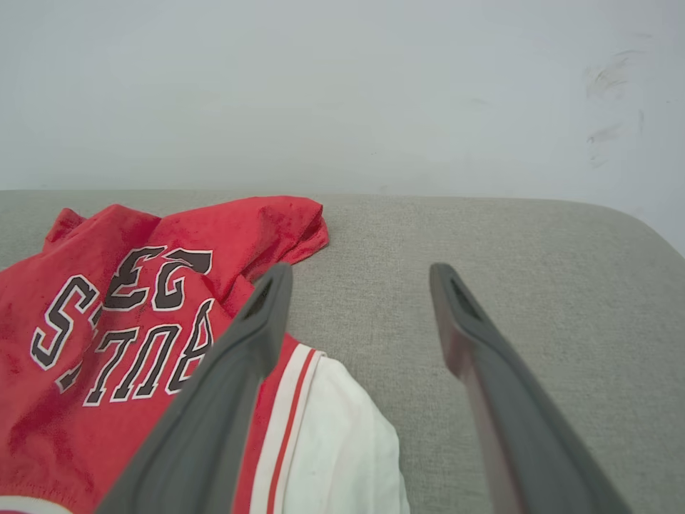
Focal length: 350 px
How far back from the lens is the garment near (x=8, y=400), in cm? approx. 22.8 cm
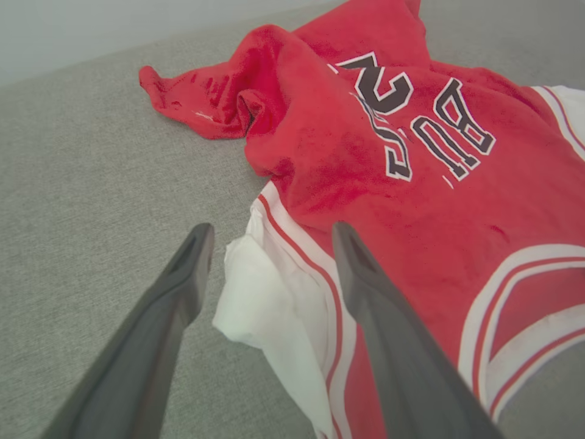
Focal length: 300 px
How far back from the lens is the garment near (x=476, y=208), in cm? approx. 20.9 cm
